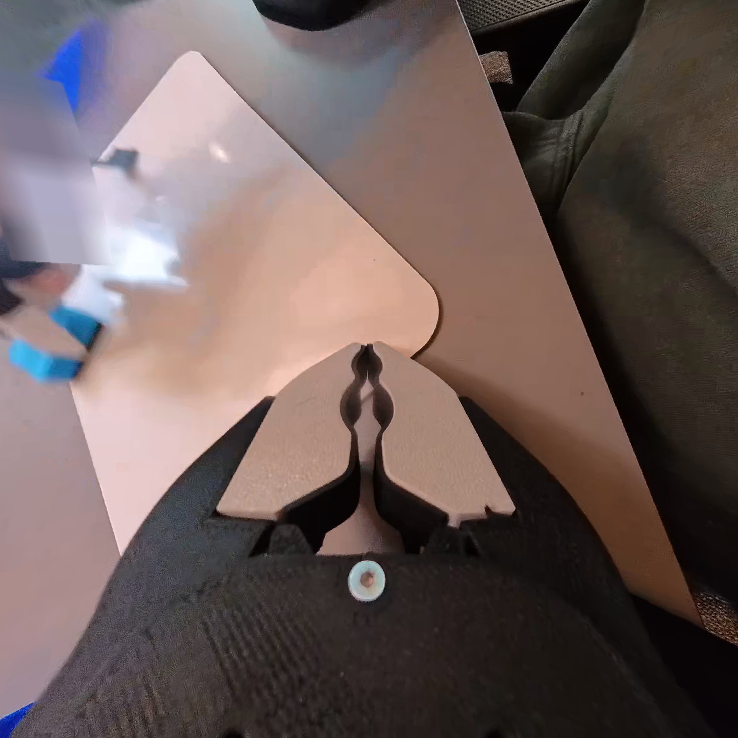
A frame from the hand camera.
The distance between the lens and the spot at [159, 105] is 10 inches.
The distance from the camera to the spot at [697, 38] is 4 inches.
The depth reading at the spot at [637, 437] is 4 inches.
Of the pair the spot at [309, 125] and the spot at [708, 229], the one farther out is the spot at [309, 125].
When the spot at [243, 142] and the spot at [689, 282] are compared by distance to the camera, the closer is the spot at [689, 282].
